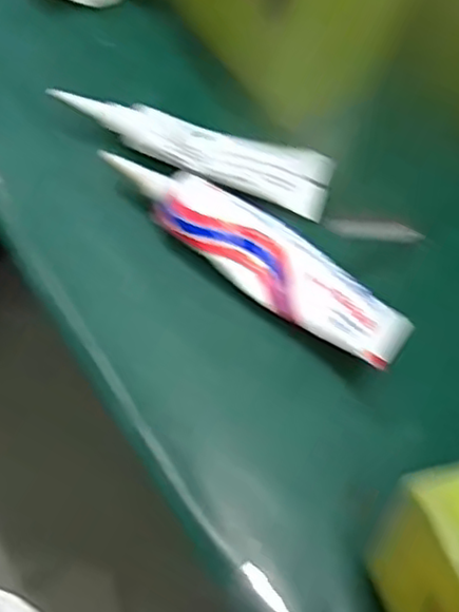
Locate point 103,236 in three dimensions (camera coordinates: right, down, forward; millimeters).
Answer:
(-71, -39, 391)

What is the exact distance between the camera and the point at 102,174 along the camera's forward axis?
1.328 feet

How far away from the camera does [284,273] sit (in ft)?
1.160

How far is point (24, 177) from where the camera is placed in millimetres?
402

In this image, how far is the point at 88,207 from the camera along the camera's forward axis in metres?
0.397

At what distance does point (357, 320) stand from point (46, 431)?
906 millimetres

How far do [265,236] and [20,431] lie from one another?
2.927ft

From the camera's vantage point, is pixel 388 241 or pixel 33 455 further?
pixel 33 455

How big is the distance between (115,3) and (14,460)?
85.7 cm

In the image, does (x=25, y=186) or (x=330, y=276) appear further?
(x=25, y=186)

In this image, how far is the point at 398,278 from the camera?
39.3cm

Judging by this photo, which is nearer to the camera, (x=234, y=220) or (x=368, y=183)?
(x=234, y=220)

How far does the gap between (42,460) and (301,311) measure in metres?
0.901

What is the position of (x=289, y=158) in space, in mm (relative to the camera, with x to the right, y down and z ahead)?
(34, -85, 400)

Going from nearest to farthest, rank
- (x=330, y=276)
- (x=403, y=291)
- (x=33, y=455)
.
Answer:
(x=330, y=276)
(x=403, y=291)
(x=33, y=455)

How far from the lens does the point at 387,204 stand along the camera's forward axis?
414mm

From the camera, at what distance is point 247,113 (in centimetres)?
46.5

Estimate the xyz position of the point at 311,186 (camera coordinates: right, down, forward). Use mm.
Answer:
(46, -68, 397)

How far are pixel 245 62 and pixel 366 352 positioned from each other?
19.2 cm

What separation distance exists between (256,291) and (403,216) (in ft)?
0.372

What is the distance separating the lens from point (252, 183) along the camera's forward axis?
0.393 m

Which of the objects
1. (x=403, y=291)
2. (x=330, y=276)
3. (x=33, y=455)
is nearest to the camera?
(x=330, y=276)

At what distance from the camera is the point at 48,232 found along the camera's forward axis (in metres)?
0.389
